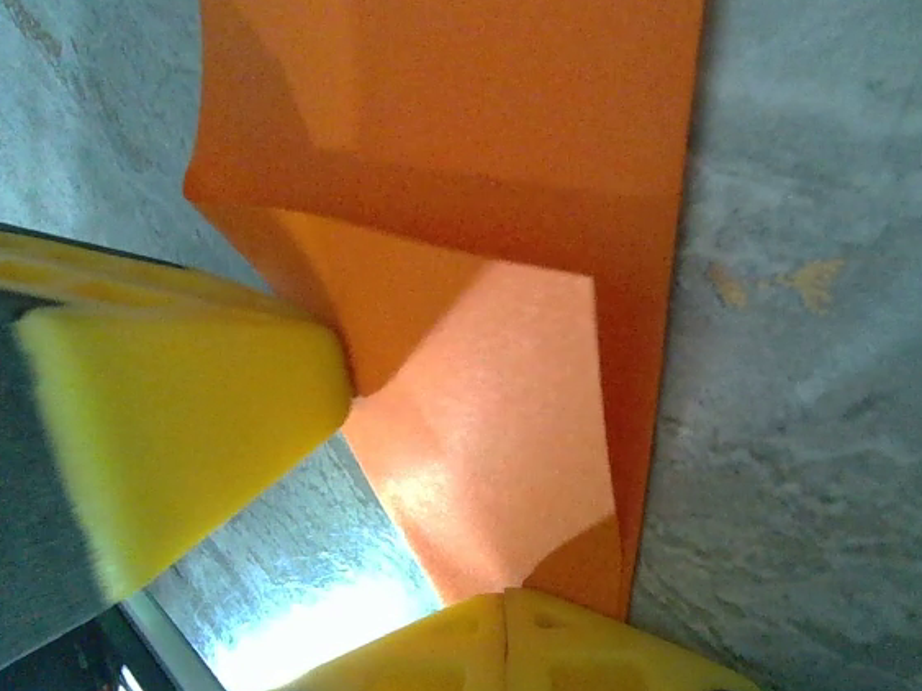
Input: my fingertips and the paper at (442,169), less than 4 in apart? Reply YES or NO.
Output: YES.
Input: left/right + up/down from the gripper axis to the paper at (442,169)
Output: Left: 0.3 in and up: 2.4 in.
